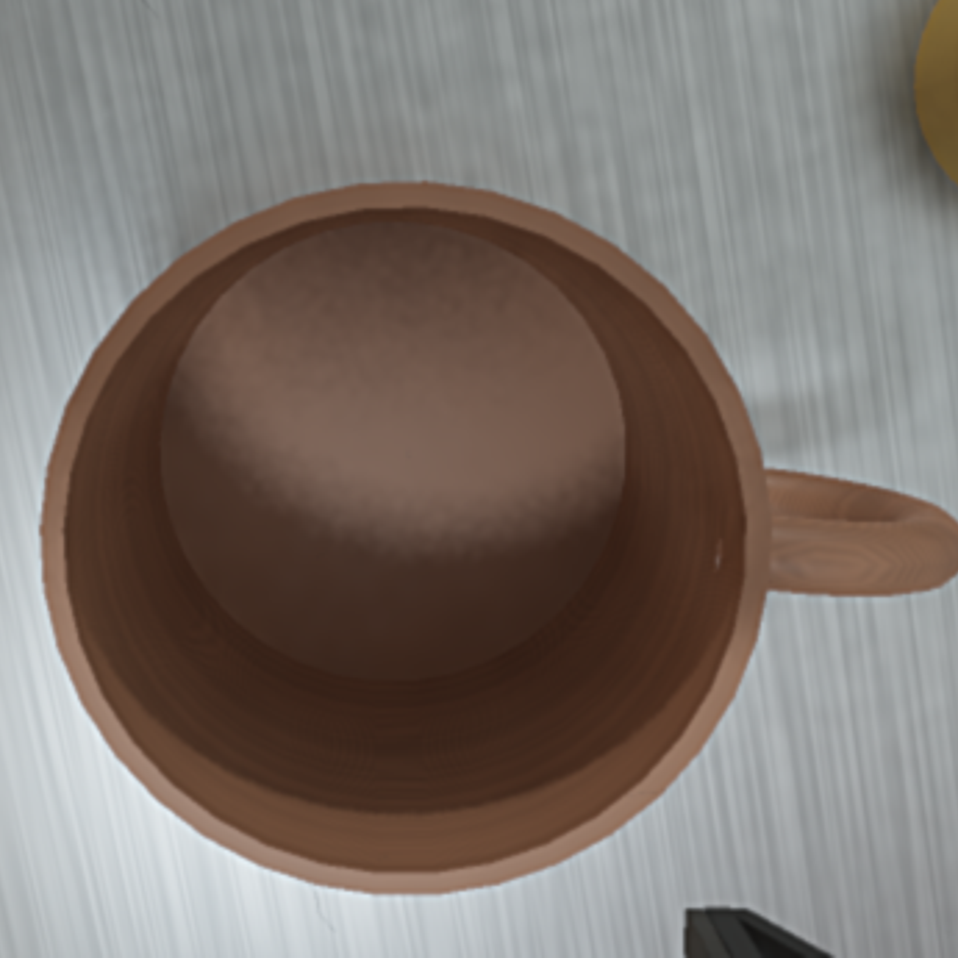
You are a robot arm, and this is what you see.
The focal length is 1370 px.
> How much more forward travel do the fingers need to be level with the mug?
about 12.3 centimetres
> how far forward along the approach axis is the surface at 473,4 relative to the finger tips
about 12.8 centimetres
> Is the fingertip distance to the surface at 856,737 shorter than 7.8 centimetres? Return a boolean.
false
